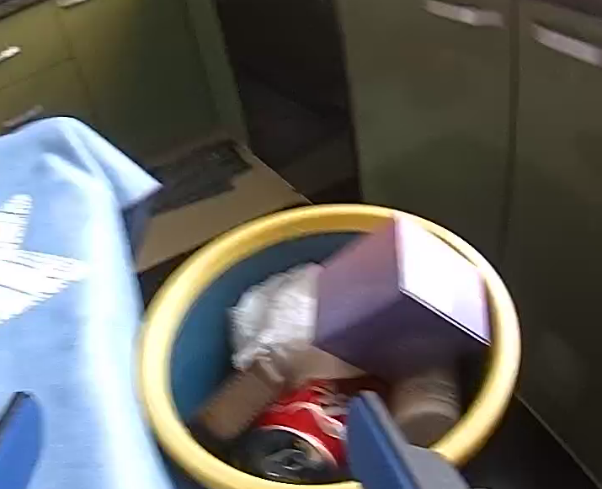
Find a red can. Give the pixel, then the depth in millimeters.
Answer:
(308, 411), 289 millimeters

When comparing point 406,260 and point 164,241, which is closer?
point 406,260

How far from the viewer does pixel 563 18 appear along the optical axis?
485mm

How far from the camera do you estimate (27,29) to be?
4.381 ft

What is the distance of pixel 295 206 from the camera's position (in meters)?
1.545

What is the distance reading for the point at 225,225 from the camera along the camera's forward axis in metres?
1.527

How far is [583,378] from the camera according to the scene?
2.277ft

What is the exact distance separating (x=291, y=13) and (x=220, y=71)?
2.008 feet

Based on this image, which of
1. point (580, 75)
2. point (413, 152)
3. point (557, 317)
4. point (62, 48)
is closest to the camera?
point (580, 75)

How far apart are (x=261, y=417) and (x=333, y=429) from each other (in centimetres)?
4.4

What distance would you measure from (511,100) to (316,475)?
0.542 metres

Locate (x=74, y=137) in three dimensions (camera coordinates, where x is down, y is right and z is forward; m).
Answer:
(-0.105, -0.212, 0.452)

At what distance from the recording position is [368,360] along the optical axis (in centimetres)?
31.6

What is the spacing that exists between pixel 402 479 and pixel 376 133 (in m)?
0.927

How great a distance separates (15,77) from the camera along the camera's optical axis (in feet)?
4.555

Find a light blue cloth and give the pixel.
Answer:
(45, 478)

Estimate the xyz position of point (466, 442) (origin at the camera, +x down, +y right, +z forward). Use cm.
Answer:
(9.6, 8.6, 23.8)

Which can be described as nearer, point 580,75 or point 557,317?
point 580,75

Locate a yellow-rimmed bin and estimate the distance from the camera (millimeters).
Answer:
(163,394), 288 millimeters

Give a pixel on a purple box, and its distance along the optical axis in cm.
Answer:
[401, 301], 26.8 cm

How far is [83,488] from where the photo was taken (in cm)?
19.3
